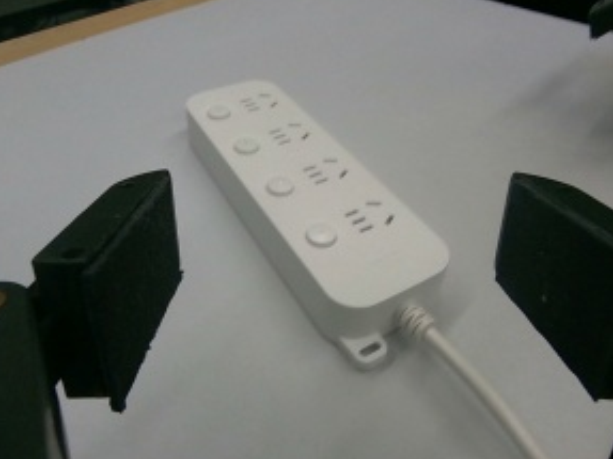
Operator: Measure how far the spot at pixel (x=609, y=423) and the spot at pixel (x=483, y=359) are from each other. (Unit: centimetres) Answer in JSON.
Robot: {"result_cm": 5.4}
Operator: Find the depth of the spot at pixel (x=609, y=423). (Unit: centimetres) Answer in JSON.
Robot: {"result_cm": 19.6}
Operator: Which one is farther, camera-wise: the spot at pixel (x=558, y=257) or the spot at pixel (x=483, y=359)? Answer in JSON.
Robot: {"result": "spot at pixel (x=483, y=359)"}
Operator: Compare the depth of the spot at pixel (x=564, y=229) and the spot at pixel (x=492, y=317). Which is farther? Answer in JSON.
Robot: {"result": "spot at pixel (x=492, y=317)"}
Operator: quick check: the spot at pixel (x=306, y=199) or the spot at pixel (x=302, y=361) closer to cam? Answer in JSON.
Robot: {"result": "spot at pixel (x=302, y=361)"}
